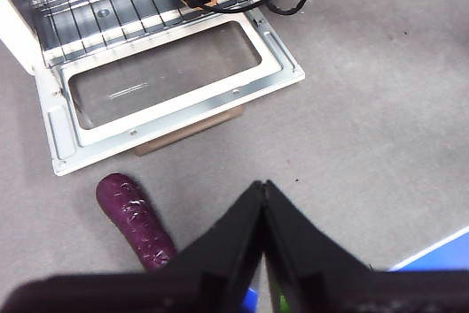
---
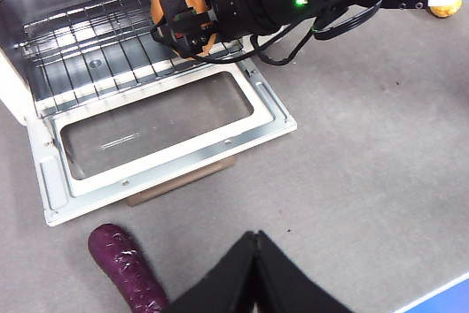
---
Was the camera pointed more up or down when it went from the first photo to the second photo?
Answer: Up
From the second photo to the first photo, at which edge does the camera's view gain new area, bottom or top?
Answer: Bottom
